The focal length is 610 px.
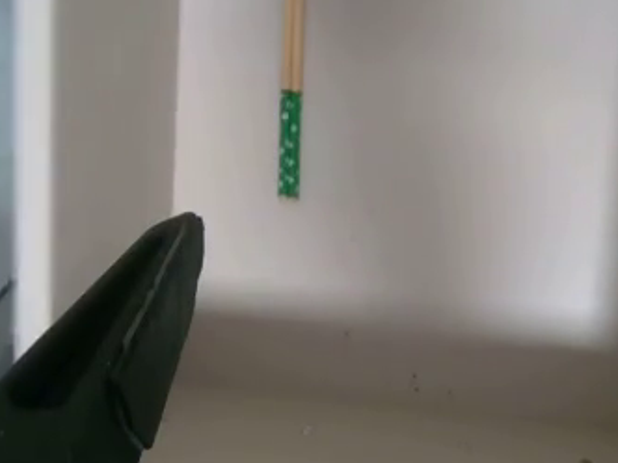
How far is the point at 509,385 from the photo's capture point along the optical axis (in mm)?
401

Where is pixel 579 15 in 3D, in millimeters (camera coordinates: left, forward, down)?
(-177, 378, -141)

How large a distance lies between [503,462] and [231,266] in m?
0.22

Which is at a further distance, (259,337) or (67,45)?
(259,337)

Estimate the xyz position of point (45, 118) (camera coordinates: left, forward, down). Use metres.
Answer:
(0.124, 0.311, -0.054)

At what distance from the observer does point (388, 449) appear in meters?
0.35

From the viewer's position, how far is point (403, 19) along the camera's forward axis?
1.343 ft

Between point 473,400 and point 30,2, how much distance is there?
34.6cm

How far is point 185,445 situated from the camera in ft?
1.16

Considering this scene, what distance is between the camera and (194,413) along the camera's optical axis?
397 millimetres

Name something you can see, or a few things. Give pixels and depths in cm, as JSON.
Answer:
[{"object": "chopsticks", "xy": [293, 79], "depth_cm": 42.6}]

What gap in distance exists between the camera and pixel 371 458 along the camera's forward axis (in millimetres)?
342

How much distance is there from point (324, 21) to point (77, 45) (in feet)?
0.55

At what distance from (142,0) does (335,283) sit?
0.709ft

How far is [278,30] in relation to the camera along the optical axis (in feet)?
1.41

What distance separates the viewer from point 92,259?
34.9cm
